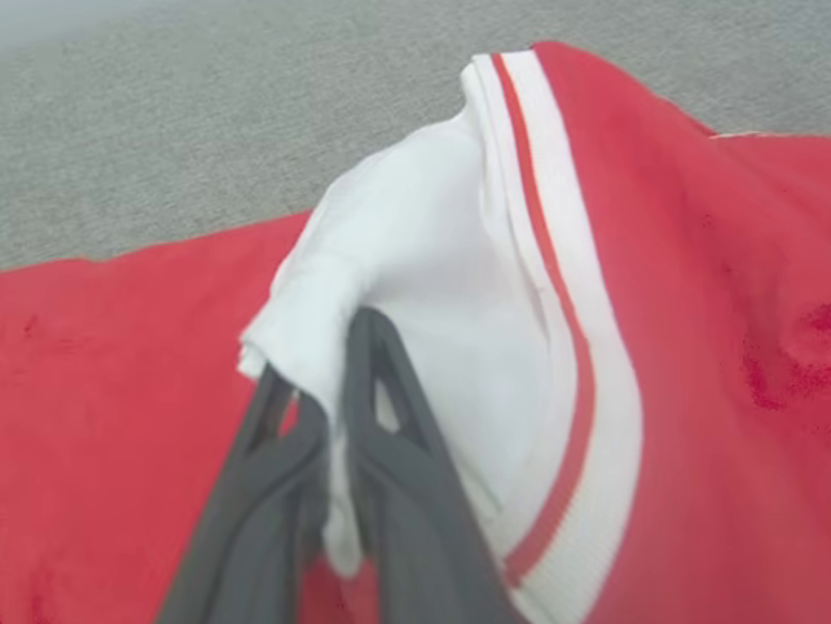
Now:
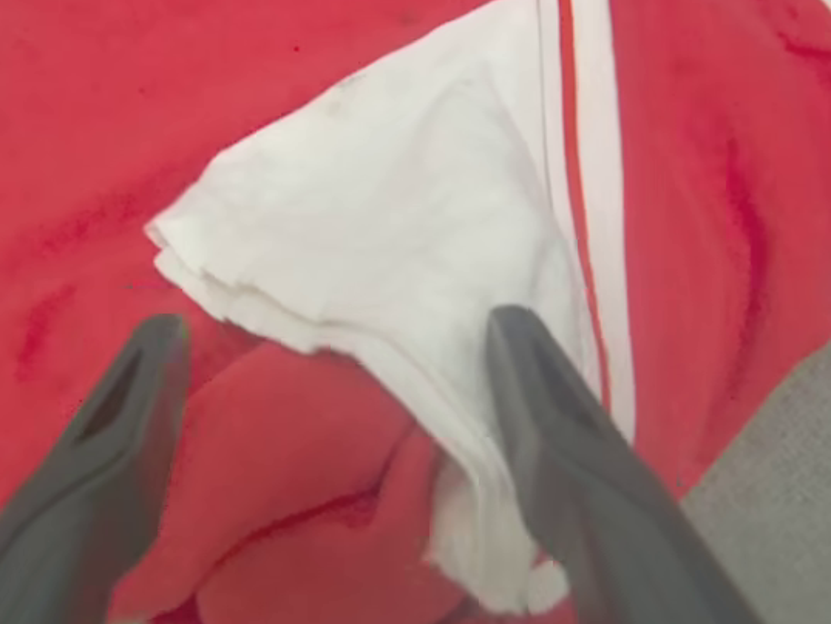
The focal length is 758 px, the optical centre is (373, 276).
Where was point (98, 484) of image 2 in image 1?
on the gripper
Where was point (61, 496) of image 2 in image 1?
on the gripper
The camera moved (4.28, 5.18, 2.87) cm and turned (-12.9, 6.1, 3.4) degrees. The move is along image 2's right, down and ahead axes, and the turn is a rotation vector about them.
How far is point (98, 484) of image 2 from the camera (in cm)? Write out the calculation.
Same point in image 1: it moves with the camera, so can't triangulate
Depth by eye ≈ 7.5 cm
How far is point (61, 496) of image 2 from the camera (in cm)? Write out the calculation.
Same point in image 1: it moves with the camera, so can't triangulate
Depth by eye ≈ 7.4 cm
